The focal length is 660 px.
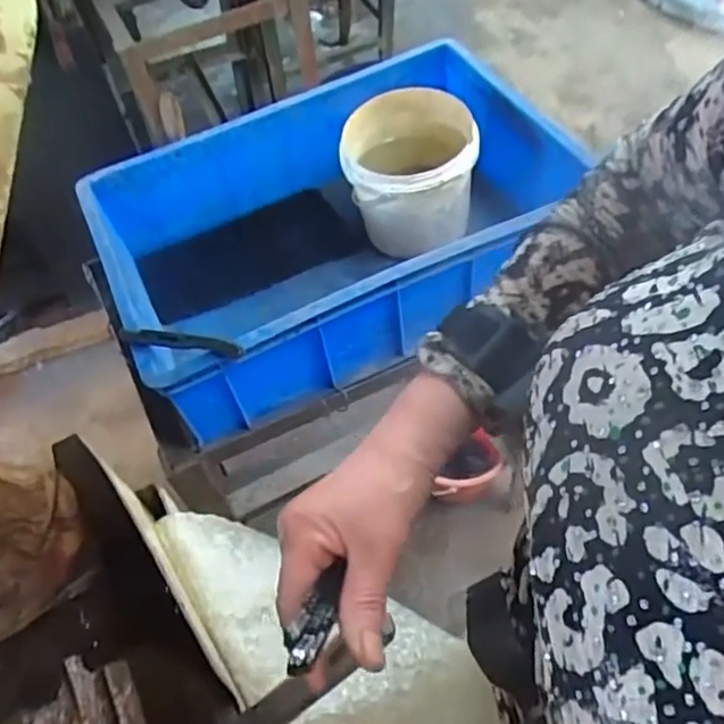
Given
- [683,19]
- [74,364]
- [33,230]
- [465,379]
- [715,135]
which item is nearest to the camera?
[715,135]

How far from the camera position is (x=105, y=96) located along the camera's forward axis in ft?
4.479

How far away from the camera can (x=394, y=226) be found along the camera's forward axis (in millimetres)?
826

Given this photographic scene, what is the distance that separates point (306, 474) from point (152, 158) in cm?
60.8

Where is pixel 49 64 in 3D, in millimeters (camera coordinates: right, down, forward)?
(-580, -553, 1200)

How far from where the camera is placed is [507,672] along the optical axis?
316 mm

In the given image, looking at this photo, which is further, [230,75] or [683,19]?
[683,19]

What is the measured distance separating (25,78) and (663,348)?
1197mm

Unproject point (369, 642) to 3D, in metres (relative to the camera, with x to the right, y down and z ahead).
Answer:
(0.004, 0.130, 0.307)

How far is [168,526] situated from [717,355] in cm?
46.0

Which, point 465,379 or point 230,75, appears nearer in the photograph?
point 465,379

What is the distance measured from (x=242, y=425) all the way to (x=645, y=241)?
47.4cm

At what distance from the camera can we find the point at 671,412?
20.7cm

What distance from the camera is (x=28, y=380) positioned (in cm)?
158.3

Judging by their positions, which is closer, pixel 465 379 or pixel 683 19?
pixel 465 379

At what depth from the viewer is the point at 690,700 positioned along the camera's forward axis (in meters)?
0.172

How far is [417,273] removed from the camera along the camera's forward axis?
652 mm

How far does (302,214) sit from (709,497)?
819mm

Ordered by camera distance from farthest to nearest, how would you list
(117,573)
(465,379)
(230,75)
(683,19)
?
(683,19) > (230,75) > (117,573) > (465,379)

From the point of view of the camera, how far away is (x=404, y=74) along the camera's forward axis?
87.6cm

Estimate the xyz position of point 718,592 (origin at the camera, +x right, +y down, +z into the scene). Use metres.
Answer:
(0.095, 0.061, 0.179)

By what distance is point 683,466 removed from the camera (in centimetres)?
19.9

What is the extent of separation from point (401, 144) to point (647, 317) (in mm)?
700
